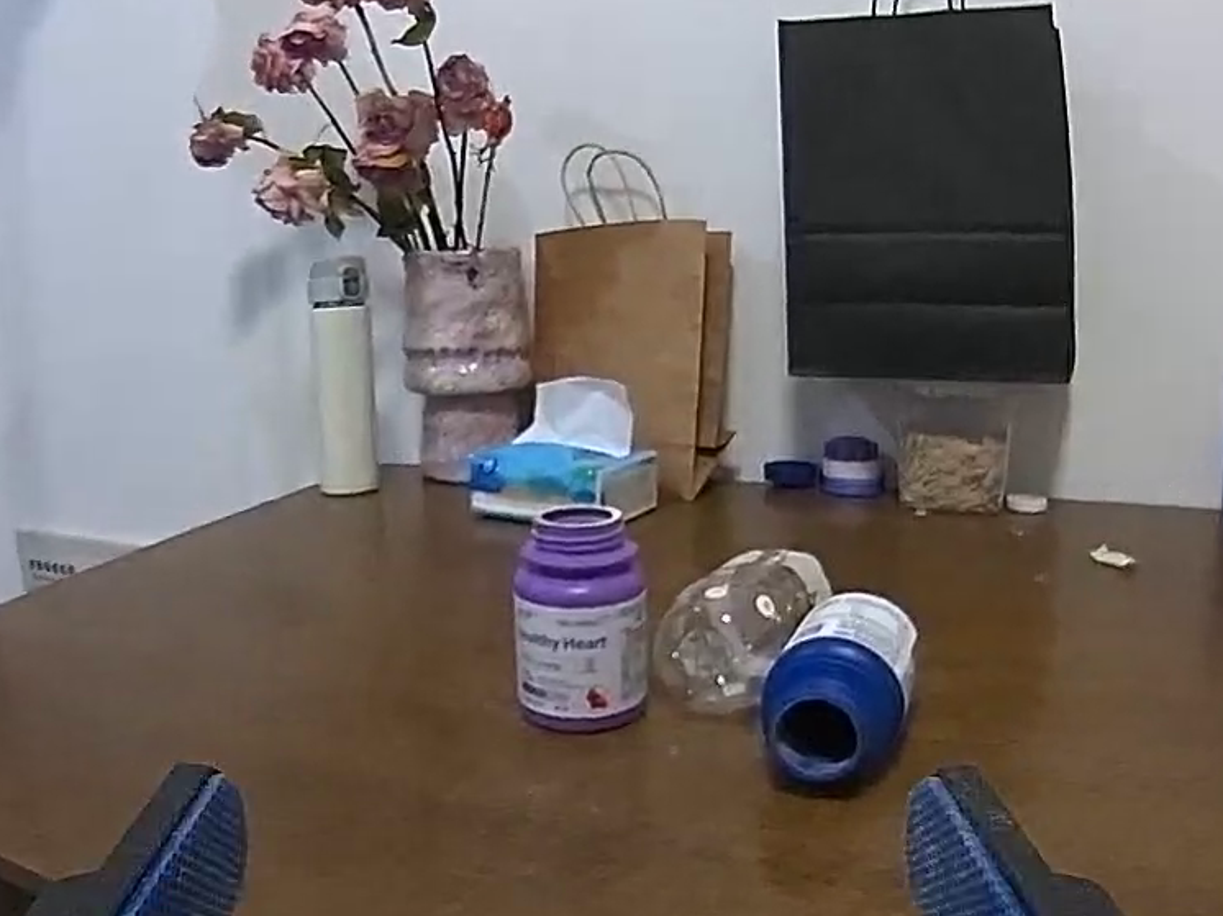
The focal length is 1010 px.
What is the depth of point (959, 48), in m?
0.745
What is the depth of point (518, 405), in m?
1.046
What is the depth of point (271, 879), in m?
0.352
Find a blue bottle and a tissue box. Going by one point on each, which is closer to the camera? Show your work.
Blue bottle: at (833, 713), depth ≈ 41.2 cm
Tissue box: at (523, 476), depth ≈ 85.4 cm
Compare the depths: 41.2 < 85.4
Closer: blue bottle
